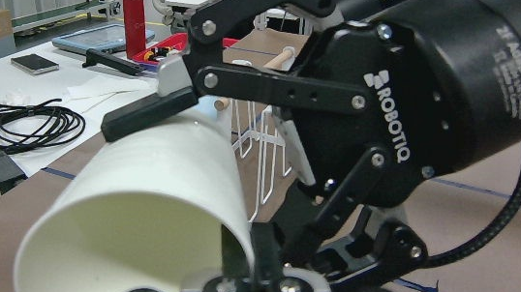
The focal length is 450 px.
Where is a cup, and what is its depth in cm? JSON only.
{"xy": [139, 219], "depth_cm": 18.2}
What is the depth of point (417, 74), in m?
0.173
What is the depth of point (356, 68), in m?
0.176
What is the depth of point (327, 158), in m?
0.180
